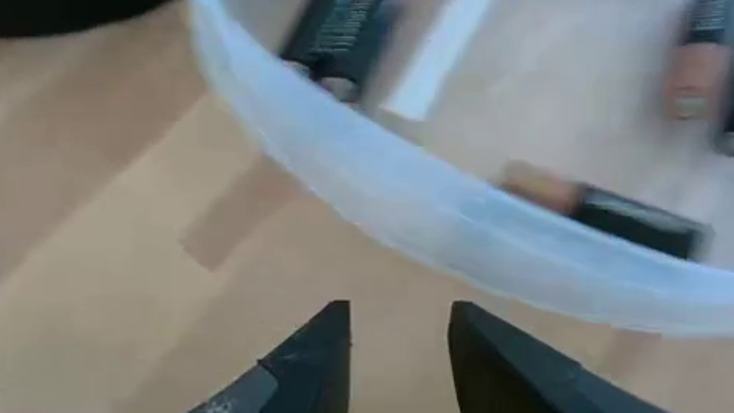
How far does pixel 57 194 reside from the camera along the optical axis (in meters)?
0.142

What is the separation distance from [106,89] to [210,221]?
0.059m

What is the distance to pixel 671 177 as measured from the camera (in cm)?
15.4

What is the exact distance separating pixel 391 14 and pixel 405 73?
0.88 inches

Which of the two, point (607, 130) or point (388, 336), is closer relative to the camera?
point (388, 336)

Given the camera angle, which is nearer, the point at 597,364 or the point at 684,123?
the point at 597,364

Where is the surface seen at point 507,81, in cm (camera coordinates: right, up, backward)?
(4.4, 3.9, -16.6)

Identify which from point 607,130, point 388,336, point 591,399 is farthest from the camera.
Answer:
point 607,130

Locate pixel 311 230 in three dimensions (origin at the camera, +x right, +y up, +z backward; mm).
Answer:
(-16, -7, -141)

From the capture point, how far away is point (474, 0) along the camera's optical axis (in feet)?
0.587

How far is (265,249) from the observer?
0.138 metres

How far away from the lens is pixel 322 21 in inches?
6.44

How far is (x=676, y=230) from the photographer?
0.138 m

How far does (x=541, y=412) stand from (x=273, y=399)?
3.3cm

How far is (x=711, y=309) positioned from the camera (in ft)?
0.438

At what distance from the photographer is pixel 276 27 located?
170mm

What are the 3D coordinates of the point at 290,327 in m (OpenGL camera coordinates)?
(-0.020, -0.031, -0.129)

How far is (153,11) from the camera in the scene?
17.2 cm

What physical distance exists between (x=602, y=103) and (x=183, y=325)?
140 mm

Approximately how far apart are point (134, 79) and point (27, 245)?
60mm

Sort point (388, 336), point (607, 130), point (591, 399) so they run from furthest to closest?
1. point (607, 130)
2. point (388, 336)
3. point (591, 399)

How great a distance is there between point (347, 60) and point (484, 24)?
0.051 m

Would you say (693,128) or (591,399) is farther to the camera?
(693,128)
